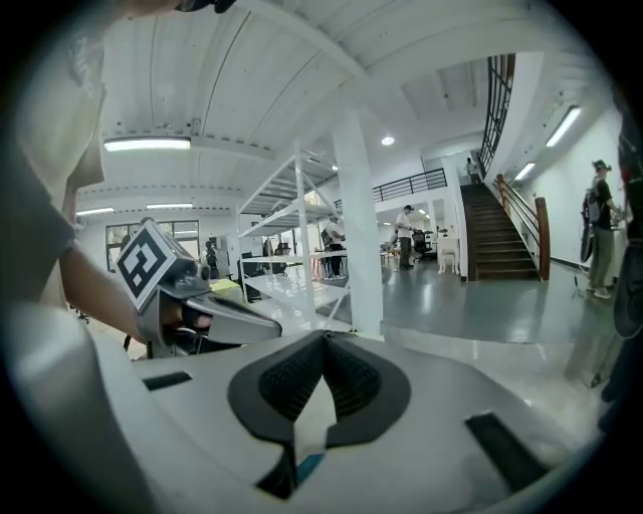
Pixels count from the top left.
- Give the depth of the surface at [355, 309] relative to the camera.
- About 1.39 m.
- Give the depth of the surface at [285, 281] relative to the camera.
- About 2.26 m.
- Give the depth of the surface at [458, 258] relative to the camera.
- About 2.55 m.
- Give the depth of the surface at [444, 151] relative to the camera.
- About 4.93 m.
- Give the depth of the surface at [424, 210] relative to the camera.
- About 5.84 m.
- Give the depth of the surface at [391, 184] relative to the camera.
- About 6.39 m.
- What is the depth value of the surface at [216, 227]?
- I'd estimate 4.45 m.
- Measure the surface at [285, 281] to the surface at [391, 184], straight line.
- I get 6.64 m.
